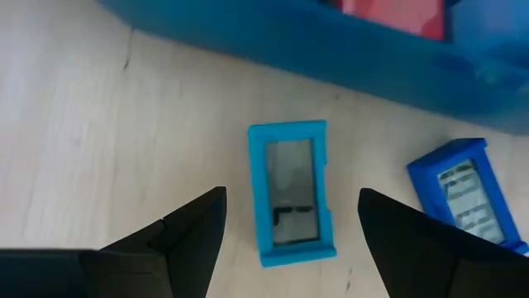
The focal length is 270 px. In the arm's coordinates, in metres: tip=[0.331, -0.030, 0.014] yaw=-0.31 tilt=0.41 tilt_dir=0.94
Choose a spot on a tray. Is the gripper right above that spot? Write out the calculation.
Tray: pixel (273, 37)
Going straight down, the gripper lands at: (285, 194)
Gap right in the picture ≈ -0.010 m
Gap up in the picture ≈ 0.059 m
Picture right, in the arm's axes = (cos(yaw), sin(yaw)) = (cos(-0.31), sin(-0.31)) = (0.952, -0.305)
Picture up, in the arm's axes = (-sin(yaw), cos(yaw)) = (0.305, 0.952)
Move = gap right × picture right + gap up × picture up = -0.010 × (0.952, -0.305) + 0.059 × (0.305, 0.952) = (0.008, 0.059) m
New position = tip + move = (0.331, -0.030) + (0.008, 0.059) = (0.339, 0.029) m
Length of the move = √(0.008² + 0.059²) = 0.060 m
Lined up (within 0.02 m)? 0.060 ≥ 0.02, so no
